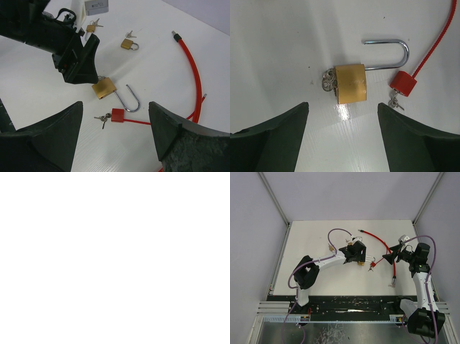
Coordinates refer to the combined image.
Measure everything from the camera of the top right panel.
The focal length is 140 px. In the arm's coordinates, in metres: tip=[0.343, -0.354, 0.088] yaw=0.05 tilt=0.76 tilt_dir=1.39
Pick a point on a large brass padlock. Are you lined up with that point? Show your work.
Large brass padlock: pixel (351, 83)
Going straight down, the gripper lands at: (333, 93)
Error right in the image ≈ 0.025 m
Error up in the image ≈ 0.018 m
Image right, in the arm's axes = (cos(yaw), sin(yaw)) = (cos(0.05), sin(0.05)) = (0.999, 0.050)
Image up, in the arm's axes = (-sin(yaw), cos(yaw)) = (-0.050, 0.999)
Move = error right × image right + error up × image up = 0.025 × (0.999, 0.050) + 0.018 × (-0.050, 0.999) = (0.024, 0.019) m
New position = tip + move = (0.343, -0.354) + (0.024, 0.019) = (0.367, -0.335) m
Distance to move = √(0.024² + 0.019²) = 0.031 m
Lined up (within 0.02 m)? 0.031 ≥ 0.02, so no
